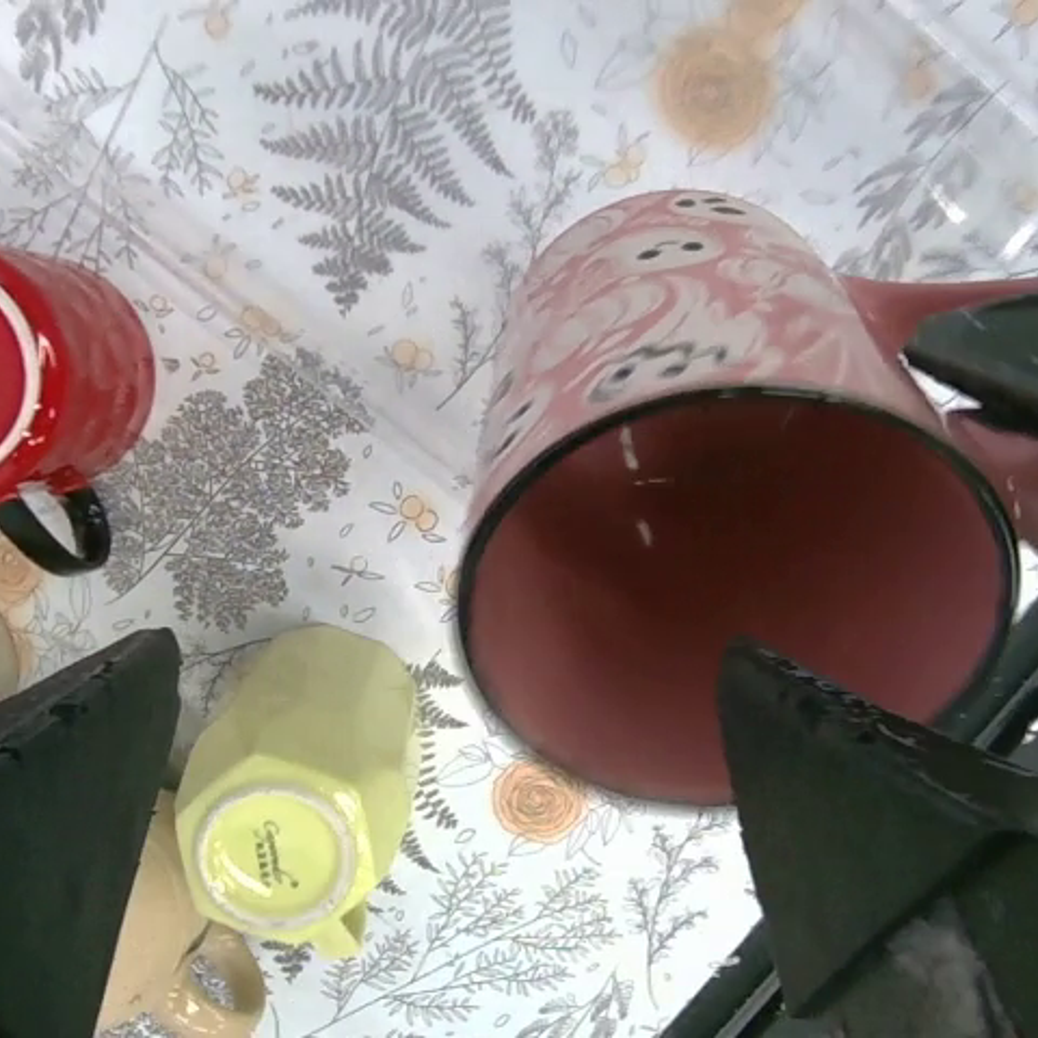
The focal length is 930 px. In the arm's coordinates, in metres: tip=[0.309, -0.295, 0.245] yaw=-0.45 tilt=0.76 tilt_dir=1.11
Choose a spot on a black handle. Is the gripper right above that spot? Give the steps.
Black handle: at (31, 537)
Going straight down, the gripper lands at: (439, 512)
Offset right in the picture ≈ -0.137 m
Offset up in the picture ≈ -0.003 m
Picture right, in the arm's axes = (cos(yaw), sin(yaw)) = (cos(-0.45), sin(-0.45)) = (0.900, -0.435)
Picture up, in the arm's axes = (-sin(yaw), cos(yaw)) = (0.435, 0.900)
Move = offset right × picture right + offset up × picture up = -0.137 × (0.900, -0.435) + (-0.003) × (0.435, 0.900) = (-0.125, 0.057) m
Target = tip + move = (0.309, -0.295) + (-0.125, 0.057) = (0.184, -0.238) m
Distance to move = √((-0.125)² + 0.057²) = 0.137 m
Lined up (within 0.02 m)? 0.137 ≥ 0.02, so no
